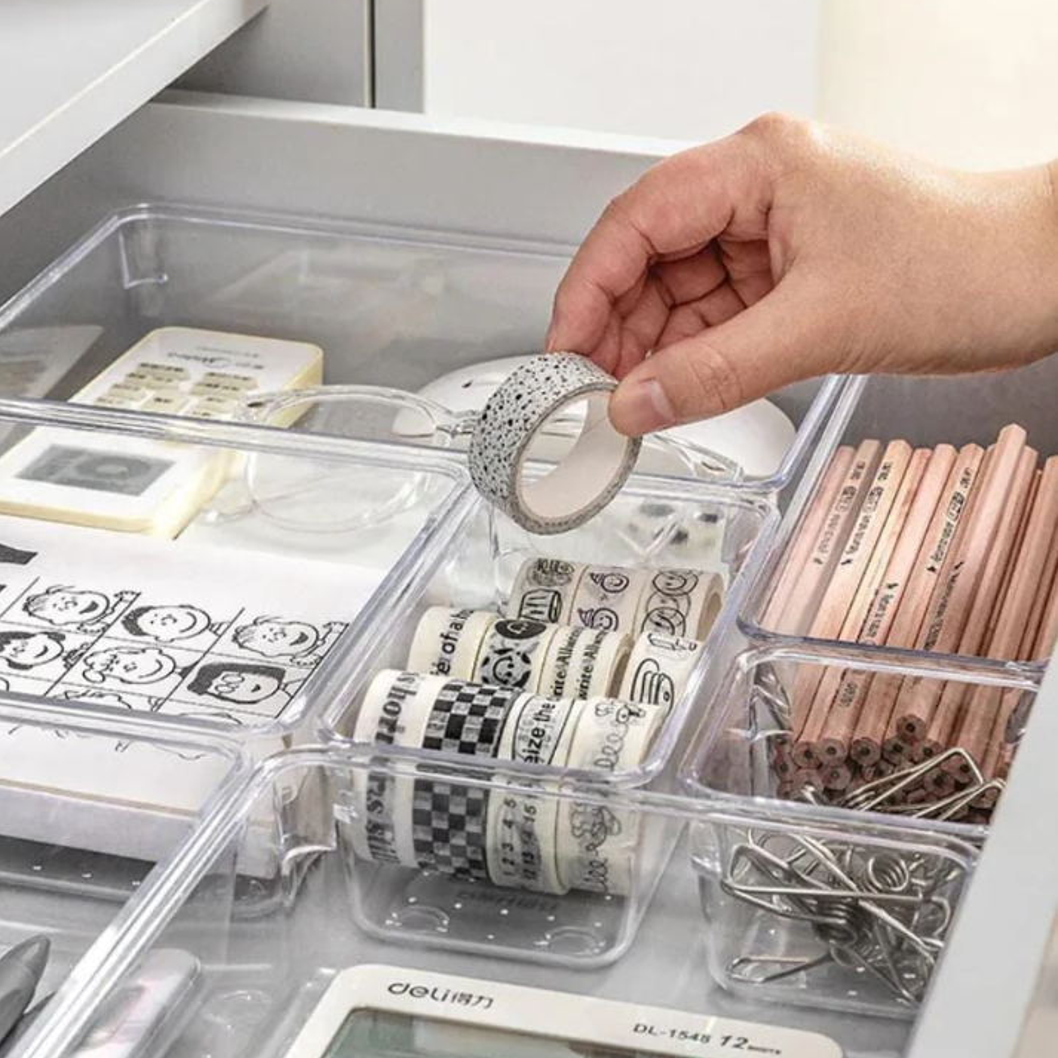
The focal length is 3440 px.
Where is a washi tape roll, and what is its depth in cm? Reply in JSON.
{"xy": [597, 821], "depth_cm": 80.1}
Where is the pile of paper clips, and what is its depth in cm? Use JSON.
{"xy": [846, 907], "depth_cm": 78.6}
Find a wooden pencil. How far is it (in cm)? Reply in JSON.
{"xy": [892, 598], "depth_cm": 90.2}
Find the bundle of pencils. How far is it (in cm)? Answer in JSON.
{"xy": [916, 595], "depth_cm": 90.4}
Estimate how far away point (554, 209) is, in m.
1.059
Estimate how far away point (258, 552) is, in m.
0.945
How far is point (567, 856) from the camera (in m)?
0.805
